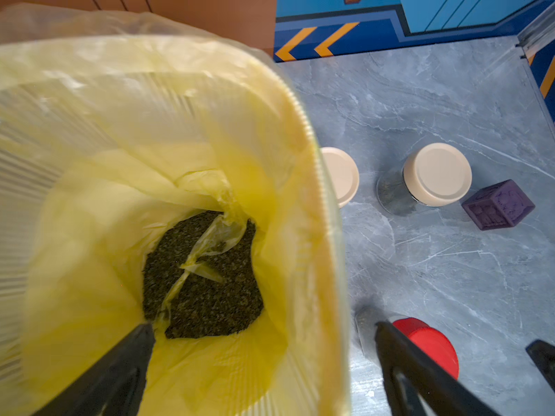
1. Which sits closer to the camera, point (220,230) or point (59,335), in this frame?
point (59,335)
2. Looking at this photo, would you say point (385,32) is nearer to the camera than point (18,153)? Yes or no?
No.
3. does the camera sit more than 0.16 m from point (336,354)
Yes or no?
No.
4. what depth is point (340,74) at
Give it in meters. Just the number.
0.484
5. Give me the direct distance from point (385,32) to point (336,354). Give it in meters. Just the number.
0.579
6. Depth to point (121,355), please. Give it in meters. Just the number.
0.073
7. how far is it point (340,74) to point (121,355)
Give it in meters. Just the number.
0.541
